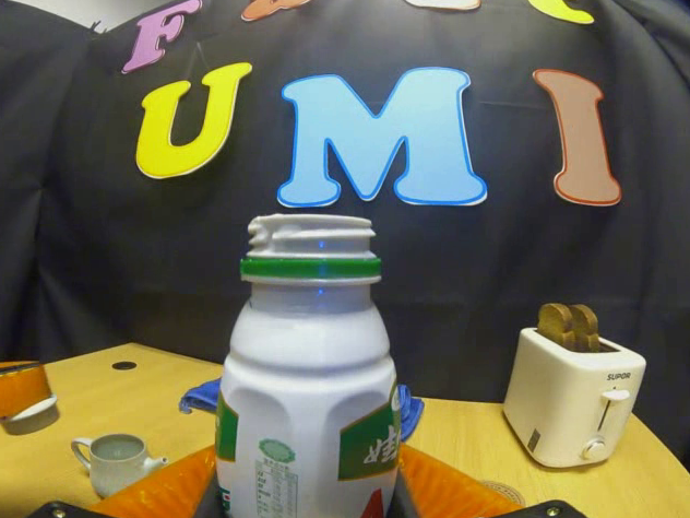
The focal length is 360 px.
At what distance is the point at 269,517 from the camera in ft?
0.219

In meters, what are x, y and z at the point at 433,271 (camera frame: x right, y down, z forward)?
(0.144, 0.021, 0.548)

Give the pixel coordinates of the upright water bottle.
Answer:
[307,418]

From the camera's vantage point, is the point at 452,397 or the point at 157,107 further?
the point at 157,107

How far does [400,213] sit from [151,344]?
662 mm

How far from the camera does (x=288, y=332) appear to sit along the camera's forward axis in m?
0.076

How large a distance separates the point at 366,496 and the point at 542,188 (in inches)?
22.83

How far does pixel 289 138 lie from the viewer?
1.992 feet

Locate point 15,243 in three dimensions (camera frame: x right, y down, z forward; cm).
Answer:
(-92.7, -8.8, 65.9)

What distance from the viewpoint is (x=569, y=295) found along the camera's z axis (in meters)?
0.498

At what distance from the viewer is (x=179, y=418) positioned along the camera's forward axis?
1.394ft

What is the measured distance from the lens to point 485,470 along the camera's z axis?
1.063ft

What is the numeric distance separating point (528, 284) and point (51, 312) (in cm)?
112.8

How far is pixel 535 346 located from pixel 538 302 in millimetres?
132

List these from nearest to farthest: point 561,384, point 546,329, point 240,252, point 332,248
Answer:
1. point 332,248
2. point 561,384
3. point 546,329
4. point 240,252

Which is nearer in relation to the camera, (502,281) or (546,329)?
(546,329)

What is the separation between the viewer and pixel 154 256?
2.286ft

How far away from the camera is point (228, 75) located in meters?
0.652
